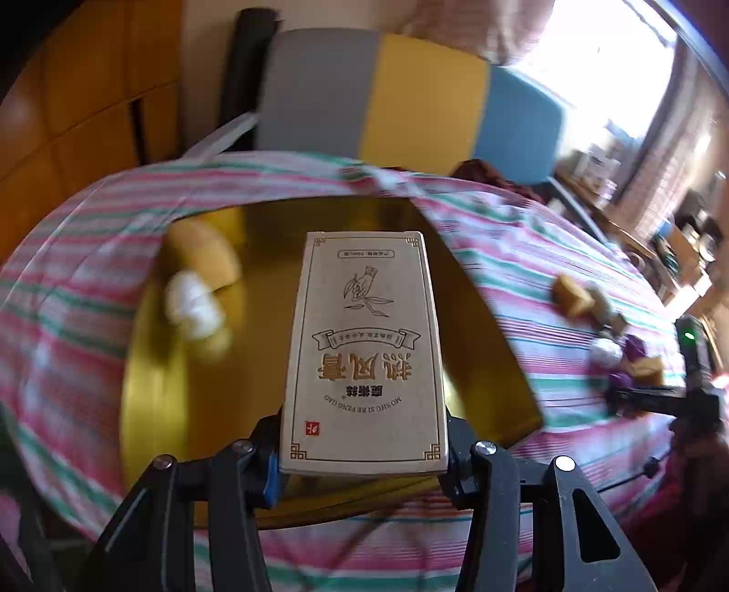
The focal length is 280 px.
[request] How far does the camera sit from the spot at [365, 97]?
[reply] 0.679 m
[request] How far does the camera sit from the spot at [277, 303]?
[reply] 0.241 m
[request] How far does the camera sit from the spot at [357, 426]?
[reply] 0.080 m
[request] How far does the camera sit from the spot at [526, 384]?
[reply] 0.175 m
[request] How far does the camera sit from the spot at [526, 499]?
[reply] 0.061 m
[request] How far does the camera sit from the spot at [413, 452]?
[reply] 0.077 m
